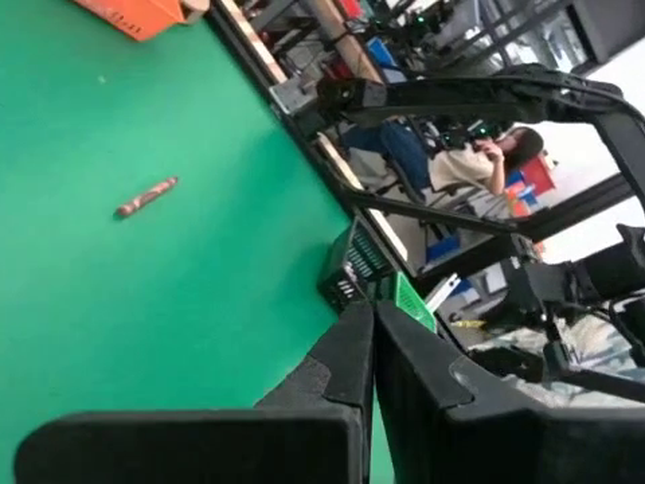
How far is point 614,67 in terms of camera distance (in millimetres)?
3180

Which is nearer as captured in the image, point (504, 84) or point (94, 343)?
point (94, 343)

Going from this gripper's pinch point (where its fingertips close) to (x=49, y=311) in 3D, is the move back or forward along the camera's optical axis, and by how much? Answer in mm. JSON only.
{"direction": "forward", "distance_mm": 153}

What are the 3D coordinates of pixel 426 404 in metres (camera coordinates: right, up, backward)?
(0.015, -0.024, -0.063)

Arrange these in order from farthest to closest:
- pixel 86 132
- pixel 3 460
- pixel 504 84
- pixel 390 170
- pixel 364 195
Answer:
pixel 390 170
pixel 364 195
pixel 504 84
pixel 86 132
pixel 3 460

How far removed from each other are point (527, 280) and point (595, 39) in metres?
3.574

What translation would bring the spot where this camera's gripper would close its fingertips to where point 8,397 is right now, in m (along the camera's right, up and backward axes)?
(-0.174, -0.060, -0.115)

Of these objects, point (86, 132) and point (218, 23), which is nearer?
point (86, 132)

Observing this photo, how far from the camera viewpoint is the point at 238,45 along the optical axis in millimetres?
688

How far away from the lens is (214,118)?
0.549 m

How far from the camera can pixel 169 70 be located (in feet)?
1.685

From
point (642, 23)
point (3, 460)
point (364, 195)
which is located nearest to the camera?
point (3, 460)

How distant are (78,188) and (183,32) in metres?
0.358

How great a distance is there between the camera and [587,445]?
3.5 centimetres

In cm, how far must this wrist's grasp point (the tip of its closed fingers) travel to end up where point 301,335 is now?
37.6

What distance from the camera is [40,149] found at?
312 millimetres

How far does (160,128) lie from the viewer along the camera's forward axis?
44.5 centimetres

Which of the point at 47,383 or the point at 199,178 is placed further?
the point at 199,178

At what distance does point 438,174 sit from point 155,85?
2.142 m

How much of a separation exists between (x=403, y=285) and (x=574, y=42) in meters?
3.509

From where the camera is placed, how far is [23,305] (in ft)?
0.826

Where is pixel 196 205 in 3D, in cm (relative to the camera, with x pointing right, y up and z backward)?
(-12.4, 3.7, -43.5)

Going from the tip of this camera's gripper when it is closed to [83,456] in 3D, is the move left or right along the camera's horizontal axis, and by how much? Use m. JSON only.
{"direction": "left", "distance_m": 0.033}

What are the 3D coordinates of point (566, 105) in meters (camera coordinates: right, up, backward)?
(0.312, 0.174, -0.545)

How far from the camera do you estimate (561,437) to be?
3.5 centimetres

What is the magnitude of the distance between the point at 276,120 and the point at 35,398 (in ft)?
1.861

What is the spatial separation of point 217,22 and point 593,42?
3.534 meters
